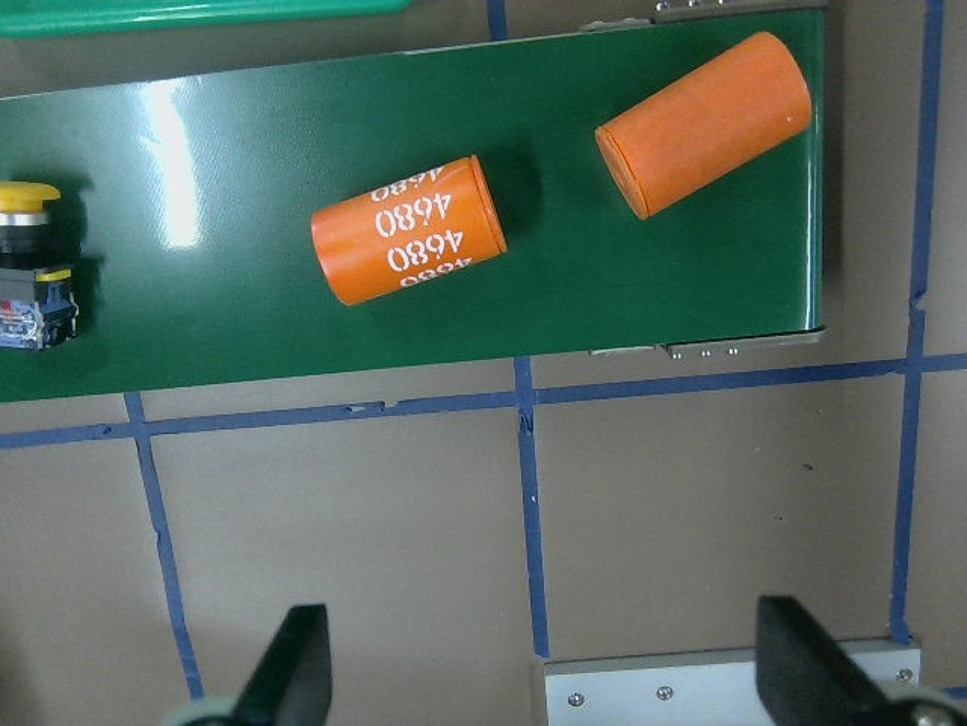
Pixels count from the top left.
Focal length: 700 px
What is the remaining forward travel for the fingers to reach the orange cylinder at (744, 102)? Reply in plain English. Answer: Close to 162 mm.
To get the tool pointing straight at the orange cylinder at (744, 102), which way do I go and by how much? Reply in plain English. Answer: Roughly 99 mm right and 154 mm up.
